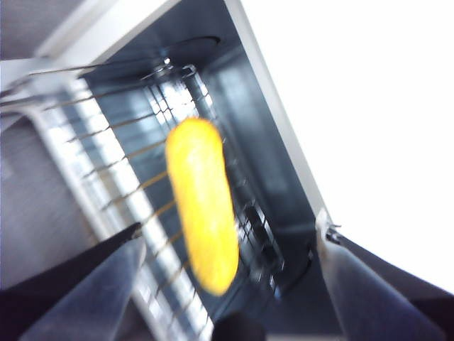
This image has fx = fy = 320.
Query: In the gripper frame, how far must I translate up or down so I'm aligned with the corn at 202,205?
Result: 38 millimetres down
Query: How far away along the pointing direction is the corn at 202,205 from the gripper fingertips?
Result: 95 millimetres
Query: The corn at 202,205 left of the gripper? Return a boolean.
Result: true
